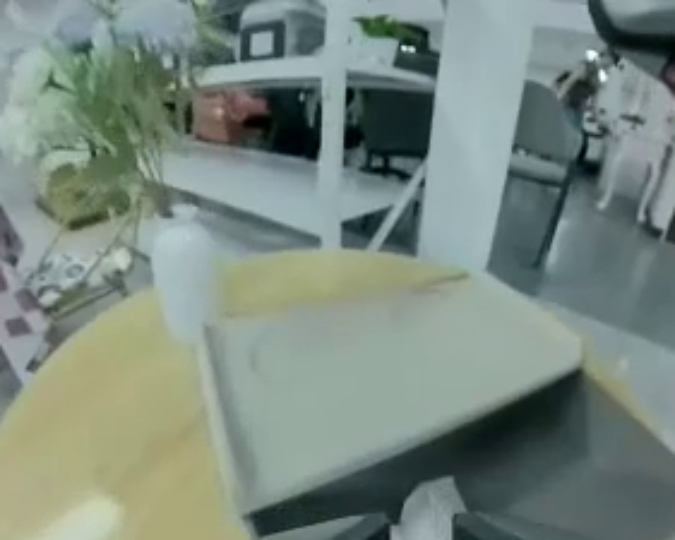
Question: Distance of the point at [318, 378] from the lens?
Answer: Around 20.9 cm.

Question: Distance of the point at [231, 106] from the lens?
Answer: Around 349.3 cm.

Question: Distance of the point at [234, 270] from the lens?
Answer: Around 51.9 cm.

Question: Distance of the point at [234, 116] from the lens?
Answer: Around 350.6 cm.

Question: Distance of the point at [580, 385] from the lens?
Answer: Around 22.1 cm.

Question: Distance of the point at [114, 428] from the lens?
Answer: Around 27.9 cm.

